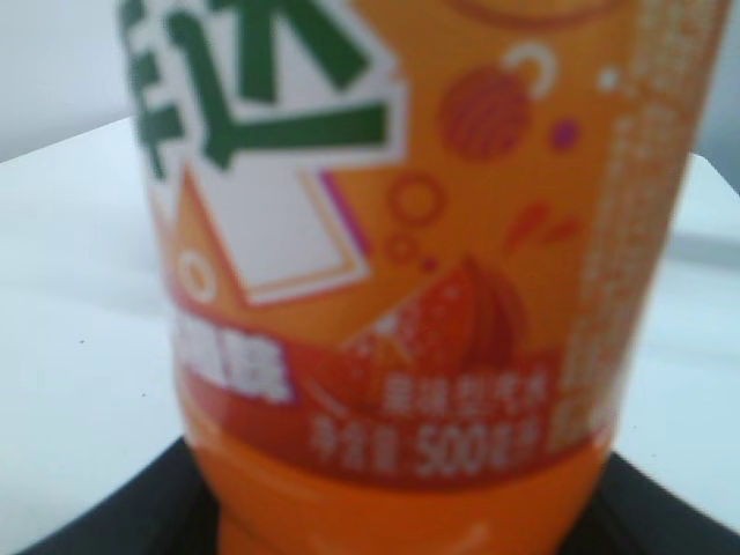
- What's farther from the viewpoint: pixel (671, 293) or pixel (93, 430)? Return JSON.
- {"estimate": "pixel (671, 293)"}
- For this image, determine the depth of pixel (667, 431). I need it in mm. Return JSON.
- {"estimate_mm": 299}
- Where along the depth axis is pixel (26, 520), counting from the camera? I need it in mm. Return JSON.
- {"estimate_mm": 241}
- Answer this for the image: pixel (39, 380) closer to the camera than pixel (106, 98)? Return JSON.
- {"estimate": true}
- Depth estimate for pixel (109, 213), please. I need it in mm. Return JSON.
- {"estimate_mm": 465}
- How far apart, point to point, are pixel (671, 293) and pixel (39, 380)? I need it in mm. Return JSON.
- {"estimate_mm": 406}
